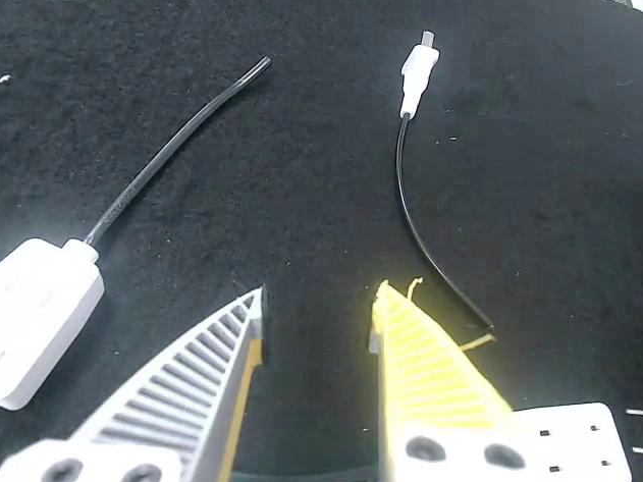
Between the spot at (381,310) and the spot at (227,35), the object deeper in the scene is the spot at (227,35).
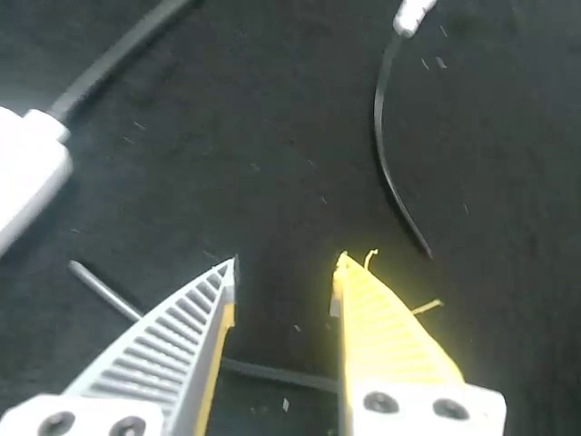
Between the spot at (275,129) and the spot at (63,195), the object deeper in the scene is the spot at (275,129).
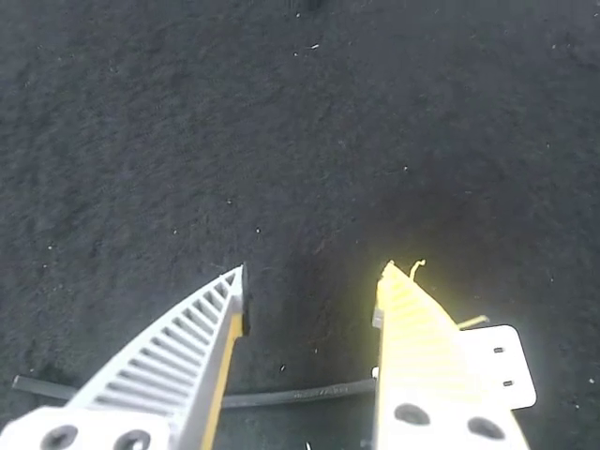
Between the spot at (493,315) and the spot at (16,408), the object deeper in the scene is the spot at (493,315).
